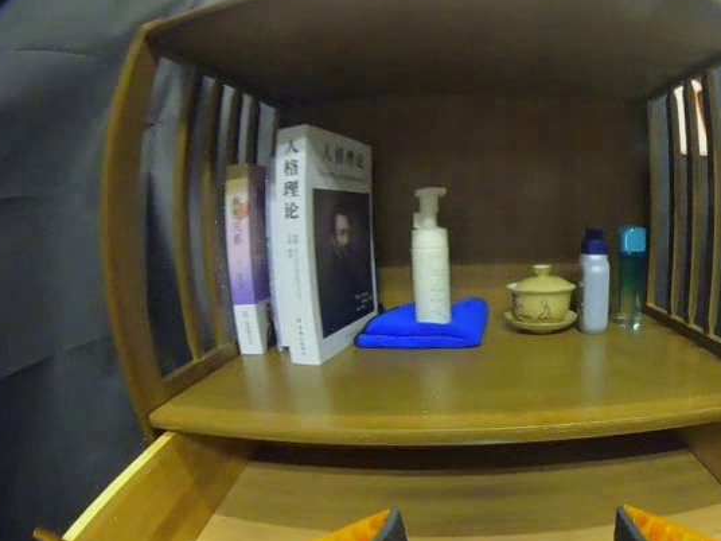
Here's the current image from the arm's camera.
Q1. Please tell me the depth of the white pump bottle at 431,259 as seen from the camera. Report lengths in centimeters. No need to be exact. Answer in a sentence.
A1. From the lens, the white pump bottle at 431,259 is about 51 cm away.

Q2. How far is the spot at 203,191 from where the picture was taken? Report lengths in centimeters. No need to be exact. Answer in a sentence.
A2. From where the picture was taken, the spot at 203,191 is about 45 cm away.

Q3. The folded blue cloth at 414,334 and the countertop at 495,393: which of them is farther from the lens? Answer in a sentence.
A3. Between the folded blue cloth at 414,334 and the countertop at 495,393, the object deeper in the scene is the folded blue cloth.

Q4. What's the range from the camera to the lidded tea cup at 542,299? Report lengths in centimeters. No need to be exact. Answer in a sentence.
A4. The range from the camera to the lidded tea cup at 542,299 is 46 cm.

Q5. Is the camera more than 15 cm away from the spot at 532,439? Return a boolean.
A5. true

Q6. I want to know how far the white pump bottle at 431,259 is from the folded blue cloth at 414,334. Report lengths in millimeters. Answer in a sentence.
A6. Going straight from the white pump bottle at 431,259 to the folded blue cloth at 414,334 covers 105 mm.

